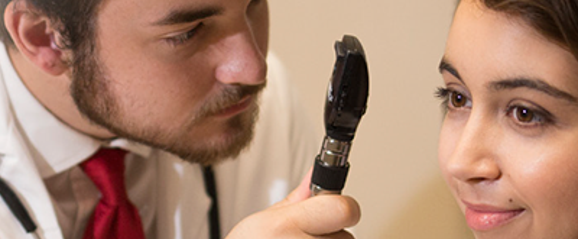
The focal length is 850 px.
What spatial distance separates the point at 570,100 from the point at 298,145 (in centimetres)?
57

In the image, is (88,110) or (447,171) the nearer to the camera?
(447,171)

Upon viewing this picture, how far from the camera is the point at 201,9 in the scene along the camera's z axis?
0.83 meters

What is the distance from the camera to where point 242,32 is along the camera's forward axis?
86 cm

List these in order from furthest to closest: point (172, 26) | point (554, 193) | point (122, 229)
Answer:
1. point (122, 229)
2. point (172, 26)
3. point (554, 193)

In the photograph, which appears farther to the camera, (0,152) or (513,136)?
(0,152)

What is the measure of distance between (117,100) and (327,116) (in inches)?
13.8

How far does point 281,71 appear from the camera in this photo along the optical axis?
111 centimetres

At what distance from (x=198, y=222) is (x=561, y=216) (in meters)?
0.53

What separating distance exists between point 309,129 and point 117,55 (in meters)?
0.32

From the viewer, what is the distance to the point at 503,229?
2.23 feet

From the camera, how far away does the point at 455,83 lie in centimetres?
69

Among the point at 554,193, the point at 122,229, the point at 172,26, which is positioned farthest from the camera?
the point at 122,229

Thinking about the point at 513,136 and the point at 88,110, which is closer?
the point at 513,136

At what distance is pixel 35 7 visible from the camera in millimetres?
919

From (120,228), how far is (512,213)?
0.50 m

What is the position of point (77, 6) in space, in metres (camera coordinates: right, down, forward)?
(-0.21, -0.11, 0.89)

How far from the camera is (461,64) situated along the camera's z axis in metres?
0.67

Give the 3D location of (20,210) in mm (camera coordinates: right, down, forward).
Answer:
(-274, 94, 941)

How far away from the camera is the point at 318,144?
114 cm

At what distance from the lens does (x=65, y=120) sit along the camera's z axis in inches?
40.0

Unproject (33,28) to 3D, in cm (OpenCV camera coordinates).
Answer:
(-26, -10, 94)

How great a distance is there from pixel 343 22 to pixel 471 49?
1.03ft
